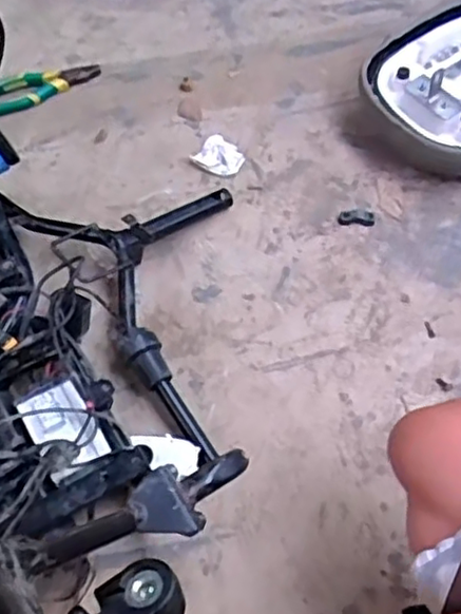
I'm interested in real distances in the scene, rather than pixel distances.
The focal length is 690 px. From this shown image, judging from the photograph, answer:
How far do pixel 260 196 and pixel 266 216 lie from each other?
0.039 m

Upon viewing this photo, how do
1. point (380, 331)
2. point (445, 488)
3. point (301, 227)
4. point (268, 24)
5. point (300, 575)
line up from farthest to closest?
1. point (268, 24)
2. point (301, 227)
3. point (380, 331)
4. point (300, 575)
5. point (445, 488)

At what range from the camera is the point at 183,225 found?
0.969 m

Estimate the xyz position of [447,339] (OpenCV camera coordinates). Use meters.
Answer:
(0.282, 0.042, 0.883)

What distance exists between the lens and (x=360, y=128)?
107.7cm

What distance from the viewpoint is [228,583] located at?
732mm

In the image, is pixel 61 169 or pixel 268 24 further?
pixel 268 24

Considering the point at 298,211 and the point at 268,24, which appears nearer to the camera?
the point at 298,211

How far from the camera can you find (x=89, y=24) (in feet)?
4.089

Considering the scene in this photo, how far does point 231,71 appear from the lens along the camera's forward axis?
117.1cm

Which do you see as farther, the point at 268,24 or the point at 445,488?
the point at 268,24

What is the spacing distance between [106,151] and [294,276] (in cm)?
37.8

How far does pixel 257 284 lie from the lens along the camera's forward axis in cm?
94.2

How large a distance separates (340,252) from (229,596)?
1.577ft

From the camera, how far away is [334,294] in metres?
0.928

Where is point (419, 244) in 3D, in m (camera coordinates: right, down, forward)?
(0.269, -0.089, 0.972)

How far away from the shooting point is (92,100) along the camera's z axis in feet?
3.721

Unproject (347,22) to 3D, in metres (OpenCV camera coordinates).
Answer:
(0.213, -0.515, 1.255)

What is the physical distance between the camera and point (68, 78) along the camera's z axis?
114.2cm

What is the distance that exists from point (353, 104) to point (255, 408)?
0.561 metres

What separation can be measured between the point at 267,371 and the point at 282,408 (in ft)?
0.174

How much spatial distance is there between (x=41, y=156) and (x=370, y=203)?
1.659 feet

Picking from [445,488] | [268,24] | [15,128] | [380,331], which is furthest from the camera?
[268,24]
